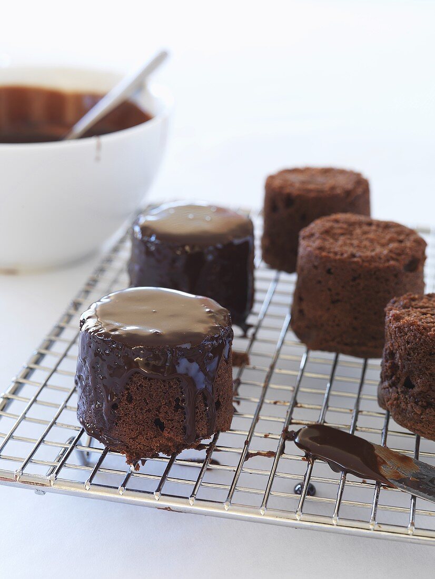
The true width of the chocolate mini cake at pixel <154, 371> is 68 millimetres.
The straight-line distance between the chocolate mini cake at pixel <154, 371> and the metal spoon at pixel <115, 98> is 253 millimetres.
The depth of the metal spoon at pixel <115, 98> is 696 millimetres.
